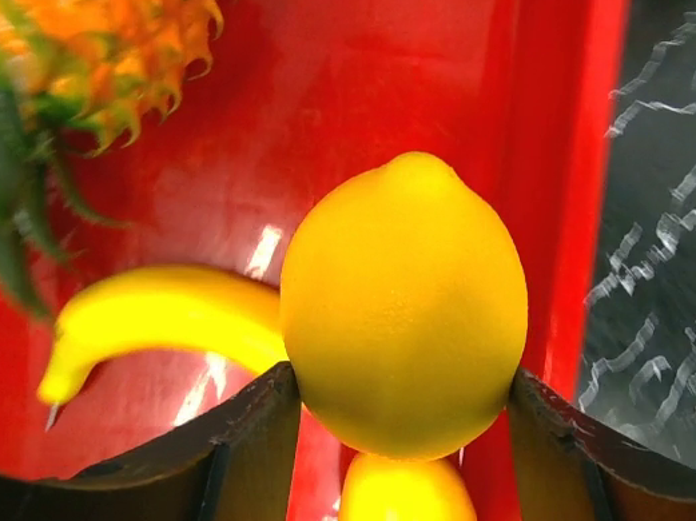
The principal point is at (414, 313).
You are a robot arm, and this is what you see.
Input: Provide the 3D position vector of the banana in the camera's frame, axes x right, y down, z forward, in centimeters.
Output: -9.3, -0.2, 21.1
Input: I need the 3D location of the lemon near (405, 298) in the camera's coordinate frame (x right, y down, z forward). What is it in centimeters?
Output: -0.2, -0.3, 11.2
